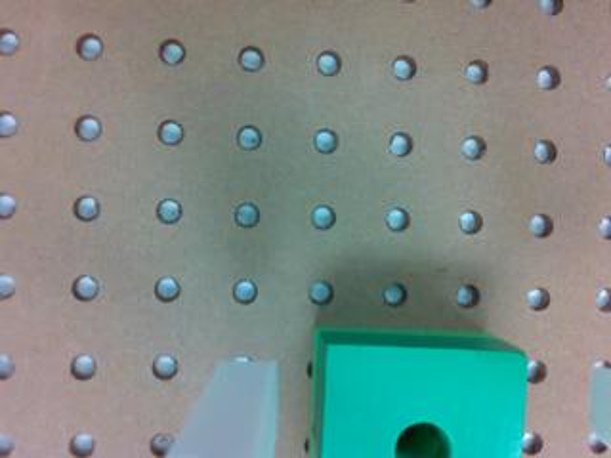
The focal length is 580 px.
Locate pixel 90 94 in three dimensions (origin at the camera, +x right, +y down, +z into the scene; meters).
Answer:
(-0.068, -0.042, 0.186)

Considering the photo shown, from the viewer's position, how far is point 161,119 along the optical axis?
18.8 cm

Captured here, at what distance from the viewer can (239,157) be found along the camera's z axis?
0.626 feet

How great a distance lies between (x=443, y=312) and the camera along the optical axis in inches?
7.90

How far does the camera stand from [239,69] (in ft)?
0.62

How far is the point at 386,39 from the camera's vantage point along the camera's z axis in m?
0.20

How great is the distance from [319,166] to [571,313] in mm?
102

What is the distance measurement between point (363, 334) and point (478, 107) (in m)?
0.09

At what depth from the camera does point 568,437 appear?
20.8cm

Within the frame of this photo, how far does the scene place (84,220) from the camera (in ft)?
0.61

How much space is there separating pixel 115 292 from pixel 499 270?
12.8 centimetres

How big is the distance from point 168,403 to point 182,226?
0.06 meters

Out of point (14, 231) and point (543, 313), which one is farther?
point (543, 313)

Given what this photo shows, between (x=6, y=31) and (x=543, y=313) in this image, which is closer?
(x=6, y=31)

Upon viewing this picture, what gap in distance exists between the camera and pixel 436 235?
19.9 centimetres

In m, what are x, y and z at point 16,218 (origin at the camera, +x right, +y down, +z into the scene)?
(-0.091, -0.003, 0.184)

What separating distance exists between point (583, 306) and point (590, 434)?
0.151ft

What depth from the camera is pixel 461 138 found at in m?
0.20

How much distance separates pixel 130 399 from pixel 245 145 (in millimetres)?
90

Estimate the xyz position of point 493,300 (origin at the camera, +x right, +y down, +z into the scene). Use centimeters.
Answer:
(6.4, 2.5, 20.2)
